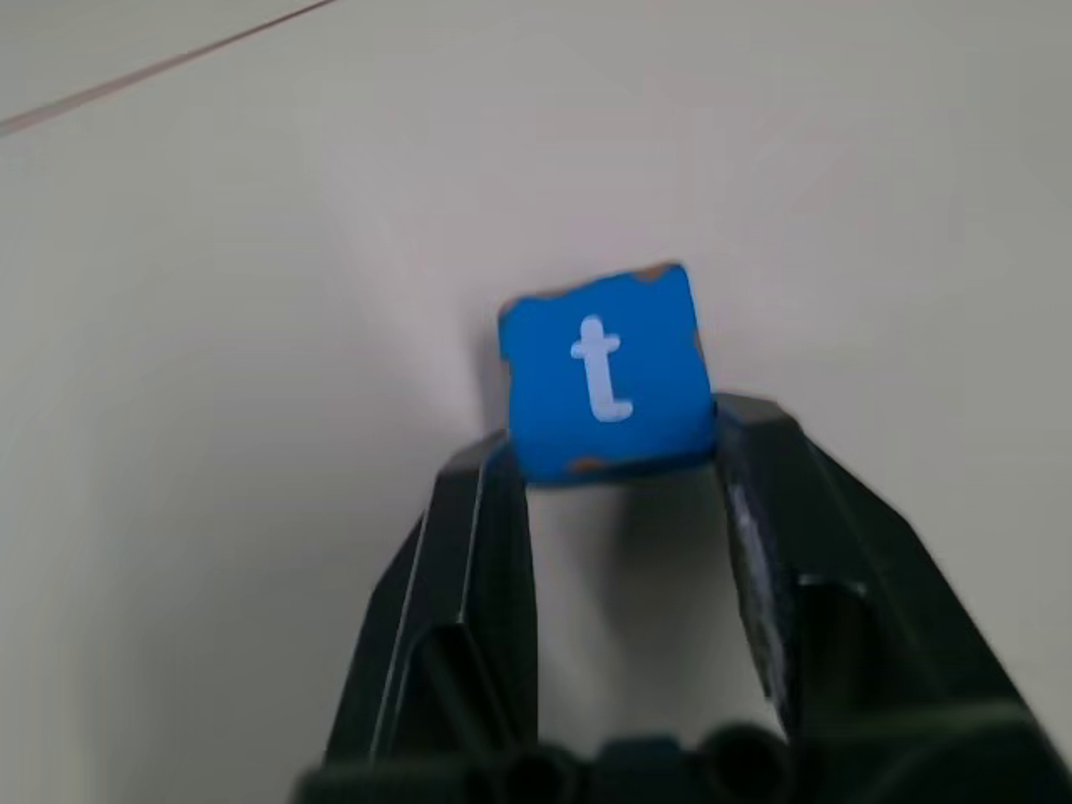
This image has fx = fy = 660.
Prompt: What's the blue letter block located at (x=605, y=359)'s width? In millimeters, please. Roughly is fine. Digits only.
Response: 30

